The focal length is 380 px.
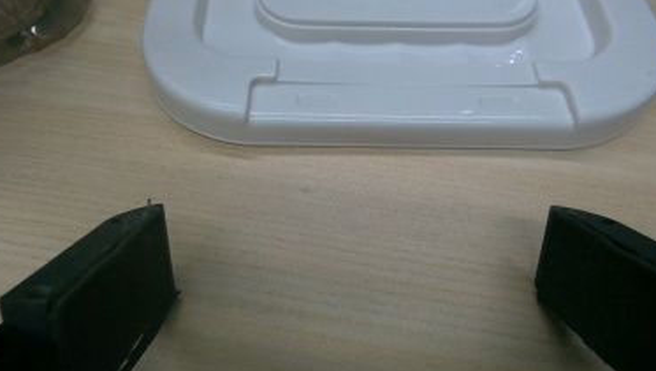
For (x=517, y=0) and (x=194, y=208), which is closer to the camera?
(x=194, y=208)

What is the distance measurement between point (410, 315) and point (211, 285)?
50 mm

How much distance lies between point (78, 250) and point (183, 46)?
0.249 feet

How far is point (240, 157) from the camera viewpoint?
0.113 meters

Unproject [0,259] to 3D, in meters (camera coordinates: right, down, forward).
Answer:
(-0.085, 0.019, 0.097)

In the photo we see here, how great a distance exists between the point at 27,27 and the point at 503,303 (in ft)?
0.580

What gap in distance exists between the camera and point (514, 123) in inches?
4.30

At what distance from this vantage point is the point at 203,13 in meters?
0.130

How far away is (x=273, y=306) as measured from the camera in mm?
93

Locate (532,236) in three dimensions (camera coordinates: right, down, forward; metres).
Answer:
(0.055, 0.014, 0.104)

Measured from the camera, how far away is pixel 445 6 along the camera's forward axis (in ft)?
0.422

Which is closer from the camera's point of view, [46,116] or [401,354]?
[401,354]

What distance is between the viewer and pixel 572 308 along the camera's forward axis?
0.074 m

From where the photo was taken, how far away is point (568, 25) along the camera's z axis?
133 mm

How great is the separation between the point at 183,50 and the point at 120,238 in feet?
0.234

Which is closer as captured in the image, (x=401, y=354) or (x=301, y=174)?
(x=401, y=354)

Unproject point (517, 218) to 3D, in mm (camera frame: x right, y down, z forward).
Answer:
(52, 9, 106)

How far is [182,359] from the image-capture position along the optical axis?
8.7 centimetres

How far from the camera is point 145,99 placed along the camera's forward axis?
123mm

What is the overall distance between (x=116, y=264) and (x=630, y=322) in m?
0.085

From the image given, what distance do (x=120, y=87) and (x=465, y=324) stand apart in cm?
12.6
